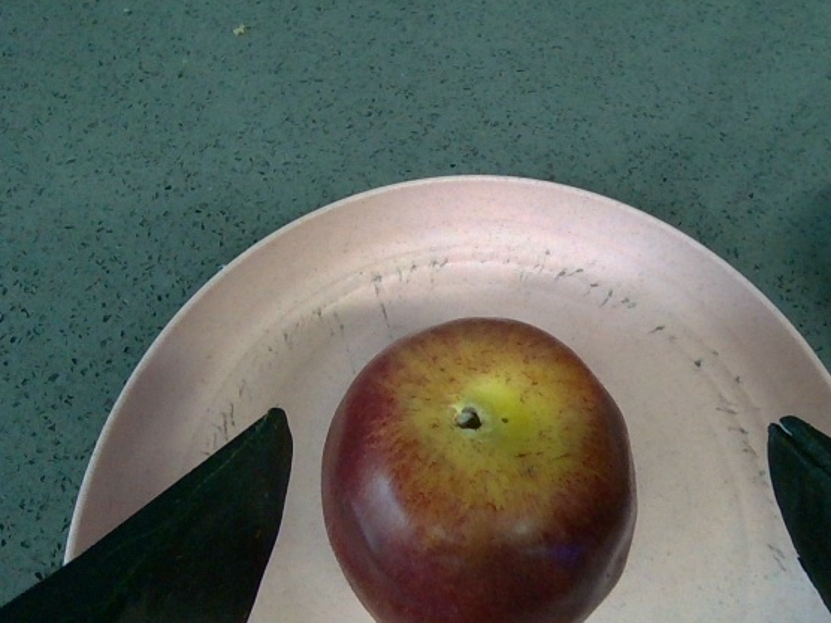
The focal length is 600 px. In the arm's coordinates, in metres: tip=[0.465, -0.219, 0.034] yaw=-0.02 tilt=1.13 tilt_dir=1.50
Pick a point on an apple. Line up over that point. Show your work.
Apple: pixel (480, 472)
Where the gripper would land: (506, 468)
Gap right in the image ≈ -0.005 m
Gap up in the image ≈ -0.001 m
Image right, in the arm's axes = (cos(yaw), sin(yaw)) = (cos(-0.02), sin(-0.02)) = (1.000, -0.020)
Image up, in the arm's axes = (-sin(yaw), cos(yaw)) = (0.020, 1.000)
Move = gap right · image right + gap up · image up = -0.005 · (1.000, -0.020) + (-0.001) · (0.020, 1.000) = (-0.005, -0.001) m
Goal = tip + move = (0.465, -0.219) + (-0.005, -0.001) = (0.460, -0.220) m
Distance to move = √((-0.005)² + (-0.001)²) = 0.005 m
Lined up before moving (within 0.02 m)? 0.005 < 0.02, so yes
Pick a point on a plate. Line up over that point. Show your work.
Plate: pixel (703, 363)
Where the gripper would land: (506, 468)
Gap right in the image ≈ 0.082 m
Gap up in the image ≈ 0.063 m
Image right, in the arm's axes = (cos(yaw), sin(yaw)) = (cos(-0.02), sin(-0.02)) = (1.000, -0.020)
Image up, in the arm's axes = (-sin(yaw), cos(yaw)) = (0.020, 1.000)
Move = gap right · image right + gap up · image up = 0.082 · (1.000, -0.020) + 0.063 · (0.020, 1.000) = (0.083, 0.061) m
Goal = tip + move = (0.465, -0.219) + (0.083, 0.061) = (0.548, -0.158) m
Distance to move = √(0.083² + 0.061²) = 0.103 m
Lined up before moving (within 0.02 m)? 0.103 ≥ 0.02, so no
